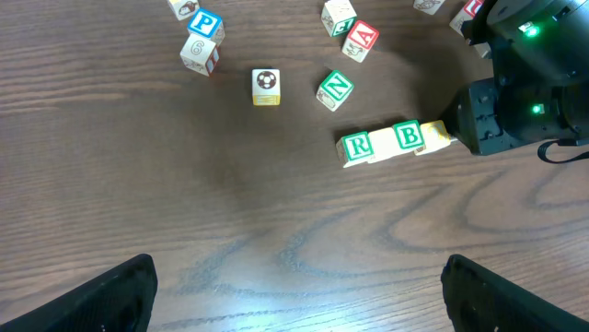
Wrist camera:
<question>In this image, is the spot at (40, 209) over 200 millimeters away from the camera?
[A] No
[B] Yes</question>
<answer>[B] Yes</answer>
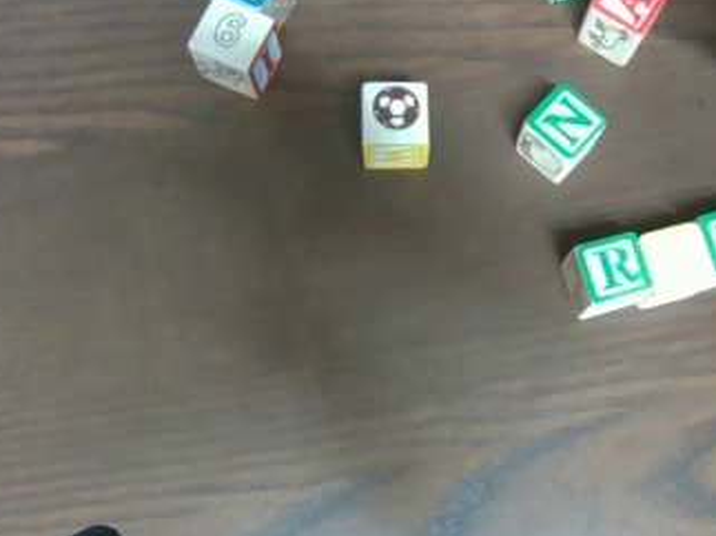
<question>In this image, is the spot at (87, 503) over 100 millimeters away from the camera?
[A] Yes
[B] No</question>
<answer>[A] Yes</answer>
